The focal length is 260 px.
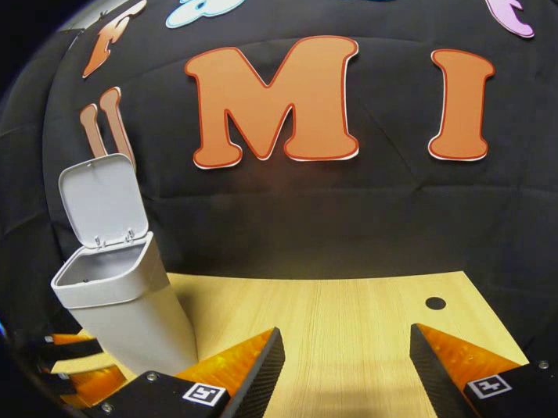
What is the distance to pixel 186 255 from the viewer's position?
726 millimetres

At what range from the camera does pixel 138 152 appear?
0.584 metres

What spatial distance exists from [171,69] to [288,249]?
1.946 feet

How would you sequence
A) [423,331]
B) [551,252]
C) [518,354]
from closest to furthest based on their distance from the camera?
1. [423,331]
2. [518,354]
3. [551,252]

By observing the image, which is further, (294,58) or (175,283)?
(175,283)

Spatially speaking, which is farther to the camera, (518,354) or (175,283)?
(175,283)

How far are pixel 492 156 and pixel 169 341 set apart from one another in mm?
821

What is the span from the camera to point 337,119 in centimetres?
45.6

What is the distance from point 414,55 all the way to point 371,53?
88mm

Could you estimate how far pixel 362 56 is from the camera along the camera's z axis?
388 millimetres

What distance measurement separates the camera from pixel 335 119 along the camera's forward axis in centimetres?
45.8

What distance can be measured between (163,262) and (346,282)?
595 mm

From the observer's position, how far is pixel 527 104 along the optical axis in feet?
1.027

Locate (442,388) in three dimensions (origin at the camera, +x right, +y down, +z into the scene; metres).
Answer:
(0.063, 0.087, 0.062)

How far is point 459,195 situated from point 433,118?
0.217 meters

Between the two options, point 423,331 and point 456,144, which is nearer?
point 423,331

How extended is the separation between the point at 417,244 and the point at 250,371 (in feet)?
1.924

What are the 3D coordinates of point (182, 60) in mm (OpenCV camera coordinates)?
(-247, -383, 454)

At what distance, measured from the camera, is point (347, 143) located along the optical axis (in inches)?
18.71

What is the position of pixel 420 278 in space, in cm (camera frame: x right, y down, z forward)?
(39.9, 22.8, 61.0)

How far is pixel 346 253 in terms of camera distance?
0.608m

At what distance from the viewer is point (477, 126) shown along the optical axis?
15.16 inches

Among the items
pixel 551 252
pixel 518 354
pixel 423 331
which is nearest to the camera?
pixel 423 331
